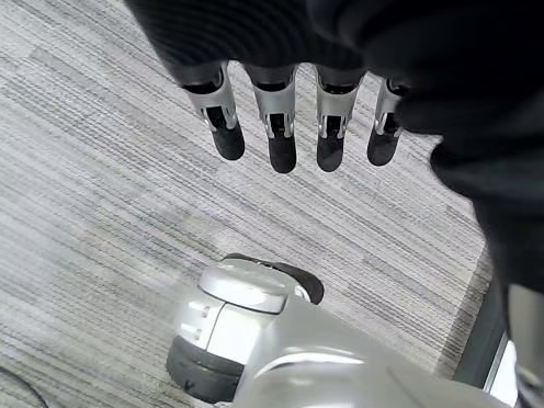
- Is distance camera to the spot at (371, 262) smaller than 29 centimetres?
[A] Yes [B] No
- B
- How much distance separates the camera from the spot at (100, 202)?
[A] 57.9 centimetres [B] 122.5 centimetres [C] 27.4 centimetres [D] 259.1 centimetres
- A
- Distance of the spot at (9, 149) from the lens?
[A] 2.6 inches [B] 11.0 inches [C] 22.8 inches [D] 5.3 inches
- C
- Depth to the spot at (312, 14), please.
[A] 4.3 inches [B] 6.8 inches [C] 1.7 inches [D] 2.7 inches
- D
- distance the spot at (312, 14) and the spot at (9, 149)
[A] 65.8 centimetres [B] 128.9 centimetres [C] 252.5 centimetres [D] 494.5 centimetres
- A
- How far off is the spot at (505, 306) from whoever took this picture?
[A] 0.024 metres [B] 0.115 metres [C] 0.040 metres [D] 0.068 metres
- D
